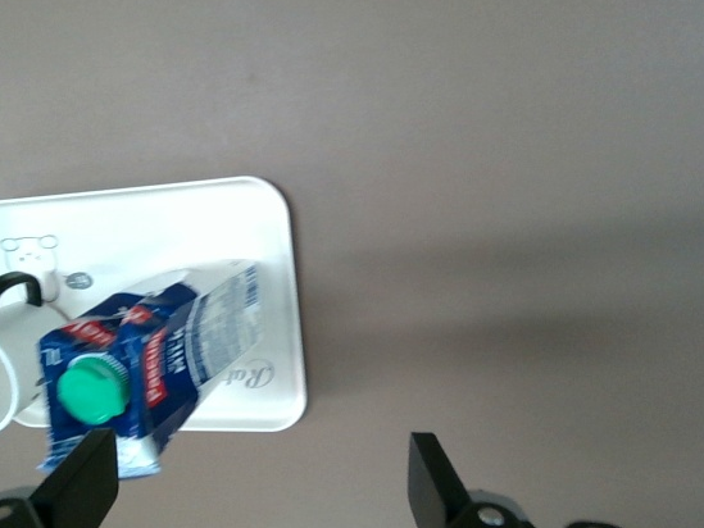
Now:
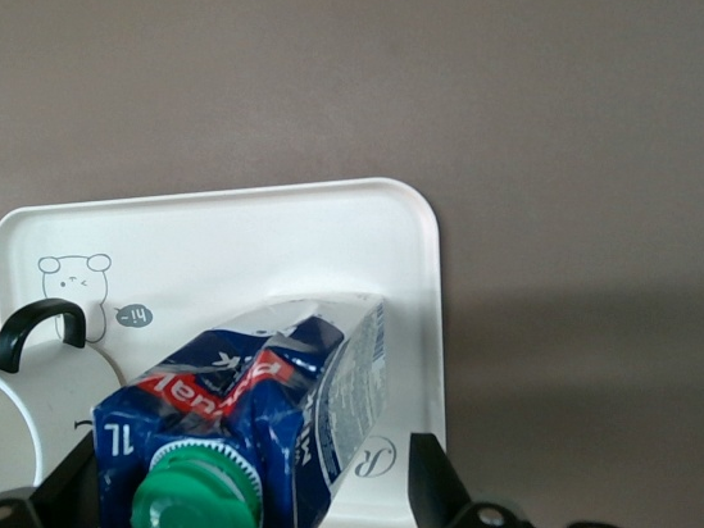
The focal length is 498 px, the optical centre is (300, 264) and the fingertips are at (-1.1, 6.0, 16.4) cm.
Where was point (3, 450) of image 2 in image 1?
out of view
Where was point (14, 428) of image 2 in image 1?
out of view
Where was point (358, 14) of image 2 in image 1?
[227, 52]
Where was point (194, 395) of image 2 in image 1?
[97, 332]
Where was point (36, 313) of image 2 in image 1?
[3, 283]
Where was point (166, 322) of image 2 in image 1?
[103, 284]
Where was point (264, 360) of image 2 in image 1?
[134, 311]
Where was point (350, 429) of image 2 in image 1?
[221, 352]
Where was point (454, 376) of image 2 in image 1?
[308, 315]
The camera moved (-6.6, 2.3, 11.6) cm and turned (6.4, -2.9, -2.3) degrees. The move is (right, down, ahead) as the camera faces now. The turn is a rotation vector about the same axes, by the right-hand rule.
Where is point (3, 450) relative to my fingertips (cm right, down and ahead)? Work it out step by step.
In image 1: out of view, so can't triangulate
Depth by eye ~ 32.6 cm
Right of the camera ~ -19.7 cm
Down from the camera ~ 12.3 cm
From the fingertips = (right, down, depth) - fingertips = (-19.7, 12.3, 32.6) - (-1.1, 6.0, 16.4) = (-18.6, 6.3, 16.2) cm
Is that point where the fingertips would close? no
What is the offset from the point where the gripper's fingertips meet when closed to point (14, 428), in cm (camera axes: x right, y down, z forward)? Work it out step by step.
In image 1: out of view, so can't triangulate
Depth by eye ~ 33.8 cm
Right of the camera ~ -19.6 cm
Down from the camera ~ 11.3 cm
From the fingertips = (right, down, depth) - fingertips = (-19.6, 11.3, 33.8) - (-1.1, 6.0, 16.4) = (-18.5, 5.3, 17.4) cm
Is that point where the fingertips would close? no
